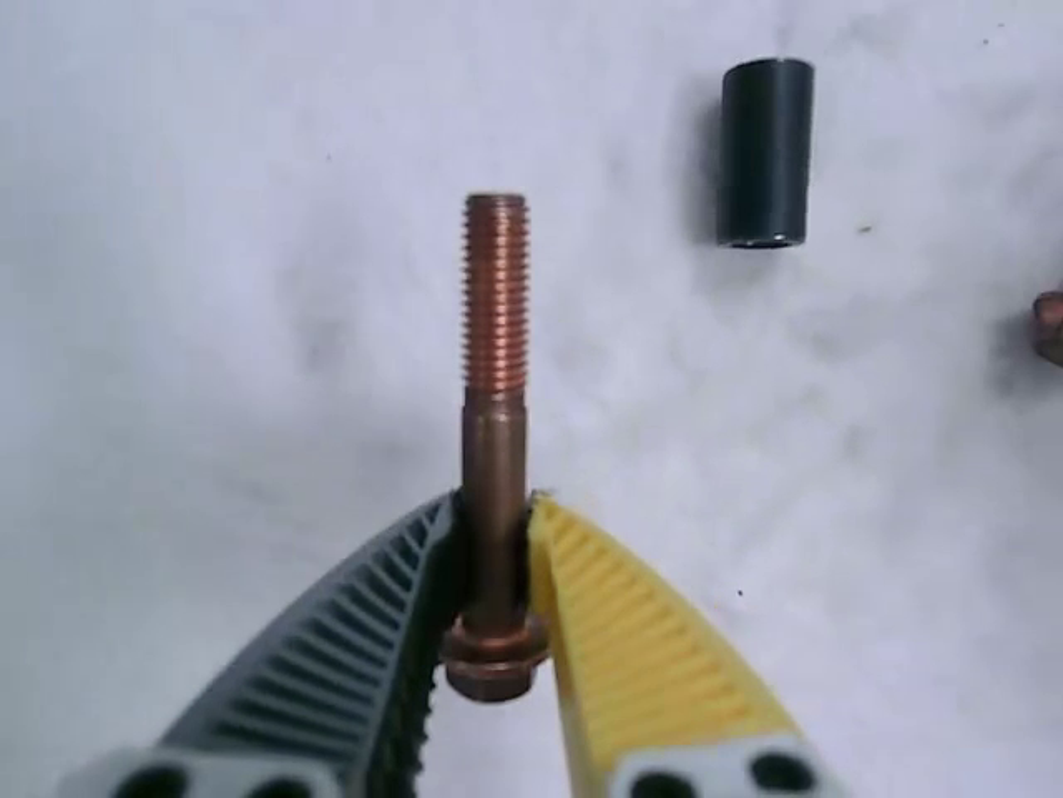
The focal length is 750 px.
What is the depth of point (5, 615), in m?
0.194
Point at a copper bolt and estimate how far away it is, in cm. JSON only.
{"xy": [494, 300], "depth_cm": 10.9}
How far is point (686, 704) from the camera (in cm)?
8.7
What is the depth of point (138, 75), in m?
0.173
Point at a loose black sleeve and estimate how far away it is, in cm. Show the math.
Pixel: (764, 150)
Edges: (759, 247), (769, 58)
Size in the image = sqrt((769 - 759)^2 + (247 - 58)^2) = 189 px
True size: about 3.6 cm
Distance = focal length * true size / size in the image = 750 * 3.6 / 189 = 14.3 cm
